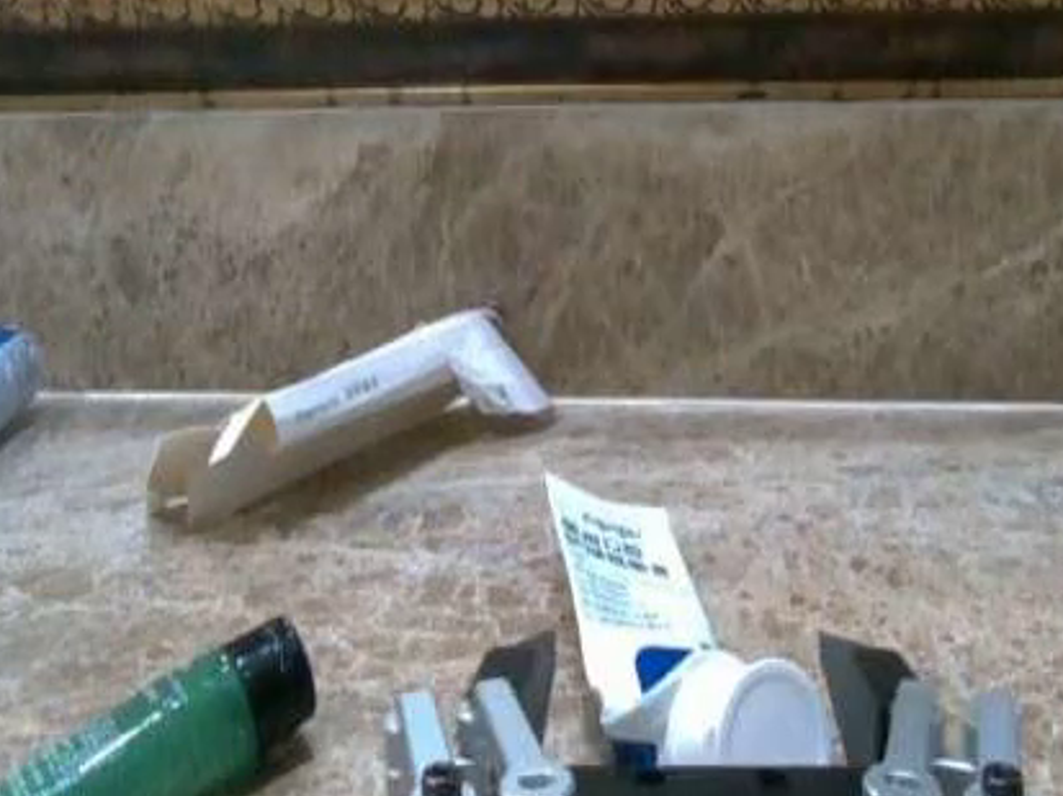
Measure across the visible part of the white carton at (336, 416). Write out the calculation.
Actual size ~ 17.6 cm
Edge pixels: (151, 476), (522, 358)
Size in the image = sqrt((522 - 151)**2 + (476 - 358)**2) = 389 px
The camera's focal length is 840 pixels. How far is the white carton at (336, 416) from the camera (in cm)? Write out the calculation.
Depth = focal length * actual size / size in the image = 840 * 17.6 / 389 = 38.0 cm
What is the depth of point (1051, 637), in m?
0.271
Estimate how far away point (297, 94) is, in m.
0.453
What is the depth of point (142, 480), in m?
0.389
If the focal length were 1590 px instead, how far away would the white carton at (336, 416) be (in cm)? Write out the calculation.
Depth = focal length * actual size / size in the image = 1590 * 17.6 / 389 = 71.9 cm
